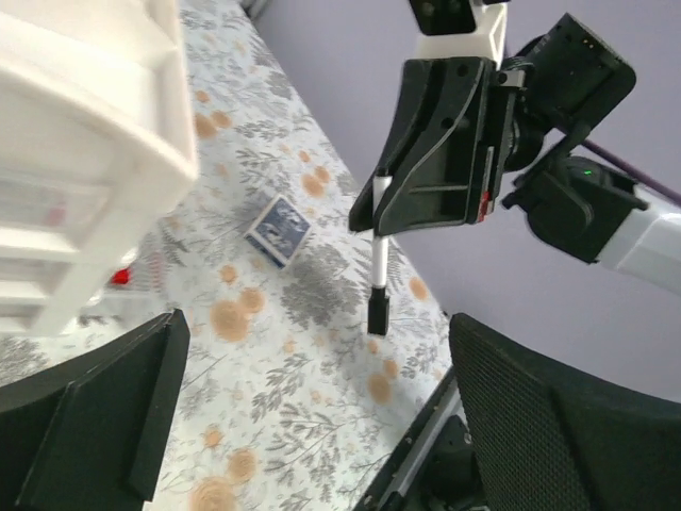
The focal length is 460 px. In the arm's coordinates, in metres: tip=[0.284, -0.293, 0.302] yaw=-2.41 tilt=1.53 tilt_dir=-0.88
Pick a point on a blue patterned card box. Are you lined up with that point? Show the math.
Blue patterned card box: pixel (281, 228)
Going straight down, the gripper lands at: (65, 471)
Gap right in the picture ≈ 0.154 m
Gap up in the picture ≈ 0.299 m
Picture right, in the arm's axes = (cos(yaw), sin(yaw)) = (cos(-2.41), sin(-2.41)) = (-0.744, -0.668)
Picture up, in the arm's axes = (-sin(yaw), cos(yaw)) = (0.668, -0.744)
Move = gap right × picture right + gap up × picture up = 0.154 × (-0.744, -0.668) + 0.299 × (0.668, -0.744) = (0.085, -0.325) m
Goal = tip + move = (0.284, -0.293) + (0.085, -0.325) = (0.369, -0.618) m
Distance to move = √(0.085² + (-0.325)²) = 0.336 m
Lined up (within 0.02 m)? 0.336 ≥ 0.02, so no
